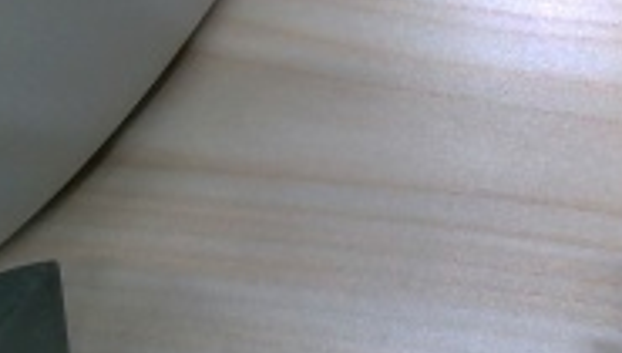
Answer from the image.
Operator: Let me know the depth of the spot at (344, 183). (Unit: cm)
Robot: 13.7 cm
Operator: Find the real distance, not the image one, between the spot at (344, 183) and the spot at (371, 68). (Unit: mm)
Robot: 28 mm
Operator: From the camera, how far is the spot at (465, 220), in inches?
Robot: 5.2 in
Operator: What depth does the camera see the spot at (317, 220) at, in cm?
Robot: 13.3 cm
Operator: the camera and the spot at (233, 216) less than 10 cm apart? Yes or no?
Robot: No
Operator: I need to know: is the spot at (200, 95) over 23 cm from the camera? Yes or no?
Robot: No
